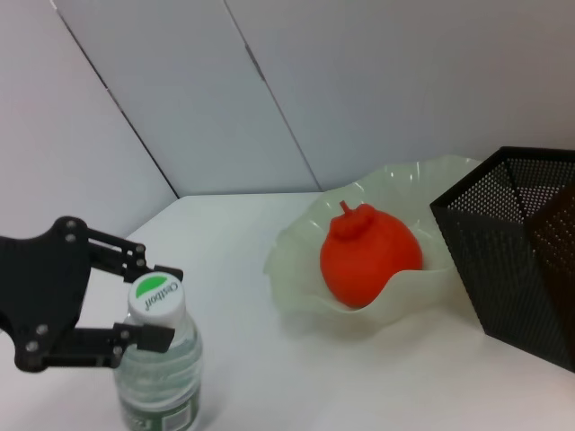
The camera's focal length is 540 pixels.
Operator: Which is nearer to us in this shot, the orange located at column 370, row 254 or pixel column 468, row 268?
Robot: pixel column 468, row 268
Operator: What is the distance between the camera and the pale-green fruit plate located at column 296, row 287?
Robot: 482 mm
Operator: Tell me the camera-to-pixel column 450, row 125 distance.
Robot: 561 mm
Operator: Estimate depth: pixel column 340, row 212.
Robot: 555 mm
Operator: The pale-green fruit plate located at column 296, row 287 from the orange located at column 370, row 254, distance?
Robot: 76 mm
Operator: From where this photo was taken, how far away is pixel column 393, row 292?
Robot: 391 mm
